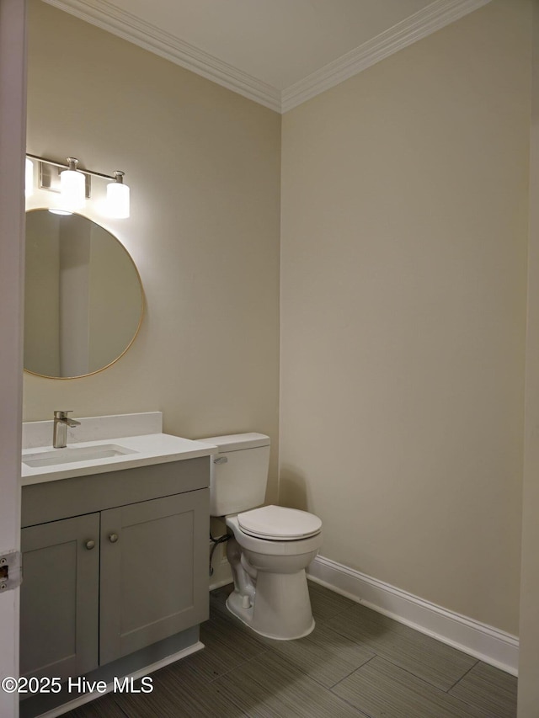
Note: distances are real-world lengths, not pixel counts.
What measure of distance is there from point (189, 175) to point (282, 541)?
1869mm

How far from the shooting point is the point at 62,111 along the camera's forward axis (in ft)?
6.98

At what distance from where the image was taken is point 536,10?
5.13 ft

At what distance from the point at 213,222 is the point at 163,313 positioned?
599 millimetres

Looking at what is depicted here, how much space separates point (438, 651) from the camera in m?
2.11

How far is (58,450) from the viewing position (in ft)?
6.59

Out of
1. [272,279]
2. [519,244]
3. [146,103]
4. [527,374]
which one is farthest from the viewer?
[272,279]

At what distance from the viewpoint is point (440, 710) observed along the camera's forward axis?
176 cm

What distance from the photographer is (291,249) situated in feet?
9.77

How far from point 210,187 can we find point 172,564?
189cm

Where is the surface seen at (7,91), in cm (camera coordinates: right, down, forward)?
(-42, -43, 79)

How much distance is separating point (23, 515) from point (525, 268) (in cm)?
204

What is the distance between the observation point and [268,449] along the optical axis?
2.68m

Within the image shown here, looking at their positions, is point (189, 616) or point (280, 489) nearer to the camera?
point (189, 616)

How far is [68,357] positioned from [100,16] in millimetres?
1533

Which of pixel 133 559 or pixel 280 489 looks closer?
pixel 133 559

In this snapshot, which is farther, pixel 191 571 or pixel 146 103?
pixel 146 103

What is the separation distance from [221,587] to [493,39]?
291 cm

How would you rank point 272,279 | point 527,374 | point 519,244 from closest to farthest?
point 527,374 → point 519,244 → point 272,279

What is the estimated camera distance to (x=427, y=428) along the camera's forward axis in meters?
2.30

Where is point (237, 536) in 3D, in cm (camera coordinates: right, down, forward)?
(-15, 84, 232)

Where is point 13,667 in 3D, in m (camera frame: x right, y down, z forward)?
(-0.44, 0.52, 0.84)

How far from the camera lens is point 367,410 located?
2.56m
